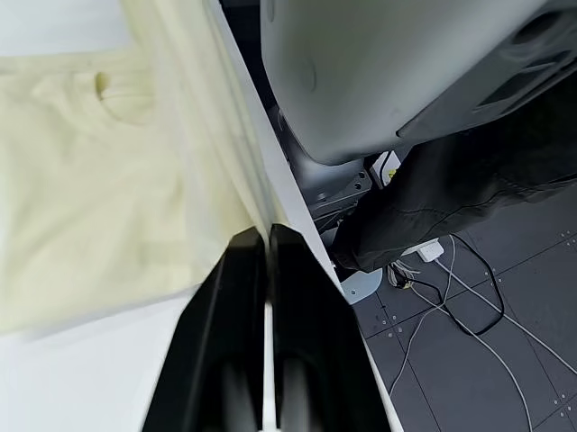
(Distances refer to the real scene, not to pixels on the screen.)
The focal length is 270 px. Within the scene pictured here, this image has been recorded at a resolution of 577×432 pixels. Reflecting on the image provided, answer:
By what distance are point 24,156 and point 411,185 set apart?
392 millimetres

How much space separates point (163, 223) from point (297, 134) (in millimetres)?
126

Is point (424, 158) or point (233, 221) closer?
point (233, 221)

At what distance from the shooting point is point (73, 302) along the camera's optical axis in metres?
0.18

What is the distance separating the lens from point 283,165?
24.9 cm

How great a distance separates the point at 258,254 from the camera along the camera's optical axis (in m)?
0.07

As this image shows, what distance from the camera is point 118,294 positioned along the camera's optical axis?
18.2 centimetres

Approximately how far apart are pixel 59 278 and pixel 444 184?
388mm

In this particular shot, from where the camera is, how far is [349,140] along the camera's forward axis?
0.577 feet

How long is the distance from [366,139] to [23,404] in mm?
268

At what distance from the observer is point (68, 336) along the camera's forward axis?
0.18m

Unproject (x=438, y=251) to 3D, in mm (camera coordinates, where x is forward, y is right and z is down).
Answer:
(965, 525, 78)

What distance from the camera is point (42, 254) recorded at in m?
0.18

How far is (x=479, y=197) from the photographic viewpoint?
325 mm

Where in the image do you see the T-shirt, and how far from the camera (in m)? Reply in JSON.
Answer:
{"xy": [81, 180], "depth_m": 0.204}

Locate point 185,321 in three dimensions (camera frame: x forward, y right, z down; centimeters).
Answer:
(6.0, -2.3, 2.0)

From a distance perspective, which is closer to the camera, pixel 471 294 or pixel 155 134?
pixel 155 134
